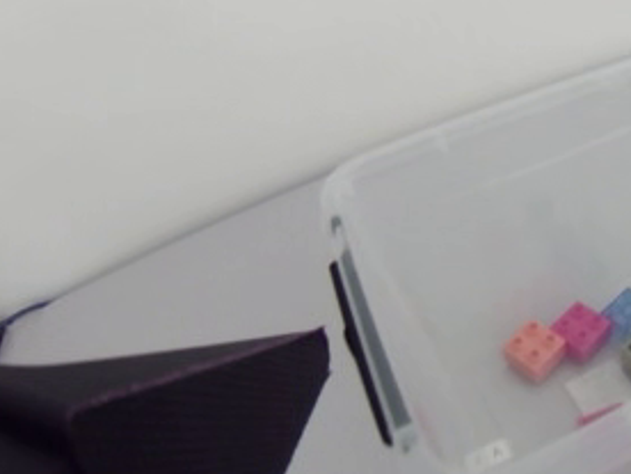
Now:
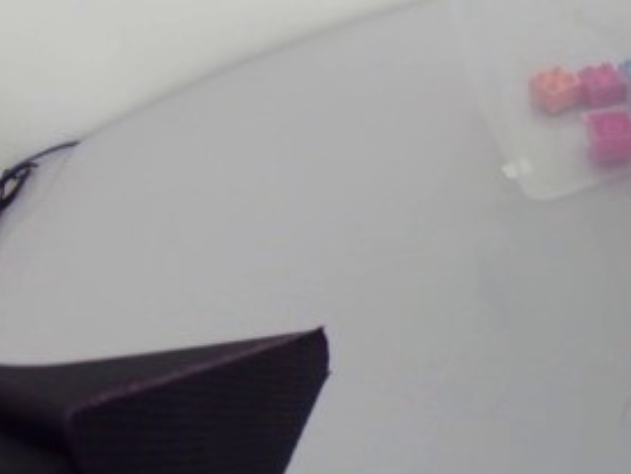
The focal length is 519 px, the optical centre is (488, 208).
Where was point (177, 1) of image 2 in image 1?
[120, 168]
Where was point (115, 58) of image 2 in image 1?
[67, 226]
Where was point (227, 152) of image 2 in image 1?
hidden
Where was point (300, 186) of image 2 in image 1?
hidden
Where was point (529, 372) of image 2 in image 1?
out of view
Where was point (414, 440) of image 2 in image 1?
out of view
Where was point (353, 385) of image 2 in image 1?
out of view
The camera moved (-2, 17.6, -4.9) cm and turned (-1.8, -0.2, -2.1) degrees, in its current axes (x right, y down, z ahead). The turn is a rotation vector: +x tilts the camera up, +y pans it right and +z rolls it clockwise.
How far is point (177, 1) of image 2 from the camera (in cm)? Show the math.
In image 1: (120, 168)
Lens distortion: too large to triangulate
Depth ≈ 50.5 cm
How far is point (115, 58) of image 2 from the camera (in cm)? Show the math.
In image 1: (67, 226)
Lens distortion: too large to triangulate
Depth ≈ 50.5 cm
